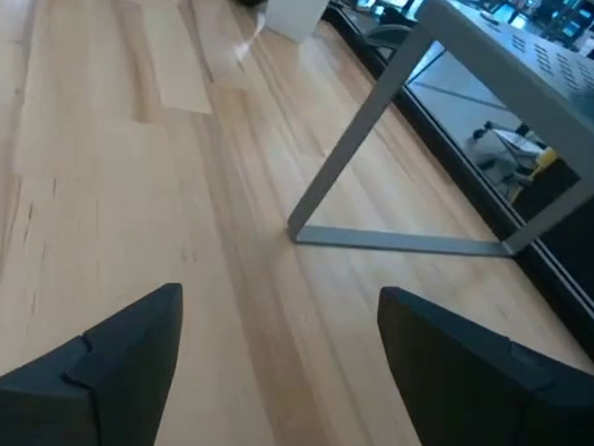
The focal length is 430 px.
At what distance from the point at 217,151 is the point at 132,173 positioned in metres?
0.071

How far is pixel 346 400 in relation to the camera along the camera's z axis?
215 mm

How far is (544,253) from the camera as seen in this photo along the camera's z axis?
0.383m

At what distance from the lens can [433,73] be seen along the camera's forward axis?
338.1 centimetres

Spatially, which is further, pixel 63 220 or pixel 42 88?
pixel 42 88

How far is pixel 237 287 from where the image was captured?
0.761 ft

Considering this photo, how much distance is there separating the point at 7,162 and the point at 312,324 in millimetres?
188

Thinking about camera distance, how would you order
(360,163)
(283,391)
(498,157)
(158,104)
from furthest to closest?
(498,157), (360,163), (158,104), (283,391)

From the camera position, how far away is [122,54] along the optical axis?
1.119ft

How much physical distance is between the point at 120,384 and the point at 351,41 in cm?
61.2

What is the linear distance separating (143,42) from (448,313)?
368 mm

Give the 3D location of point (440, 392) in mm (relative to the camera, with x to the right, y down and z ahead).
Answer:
(27, 32, 83)

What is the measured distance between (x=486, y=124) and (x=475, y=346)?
3210mm

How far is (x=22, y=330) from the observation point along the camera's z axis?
0.165 metres

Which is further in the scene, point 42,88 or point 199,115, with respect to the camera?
point 199,115

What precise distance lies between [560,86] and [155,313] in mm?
148

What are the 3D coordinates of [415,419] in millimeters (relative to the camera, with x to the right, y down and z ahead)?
(25, 41, 93)

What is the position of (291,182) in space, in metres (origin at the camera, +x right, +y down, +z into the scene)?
(-0.005, -0.030, 0.322)

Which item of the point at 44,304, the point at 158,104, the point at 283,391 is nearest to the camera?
the point at 44,304

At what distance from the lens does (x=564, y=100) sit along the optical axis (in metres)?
0.141

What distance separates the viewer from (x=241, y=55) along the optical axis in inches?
17.12

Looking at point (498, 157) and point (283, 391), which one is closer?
point (283, 391)

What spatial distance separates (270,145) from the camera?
13.55 inches
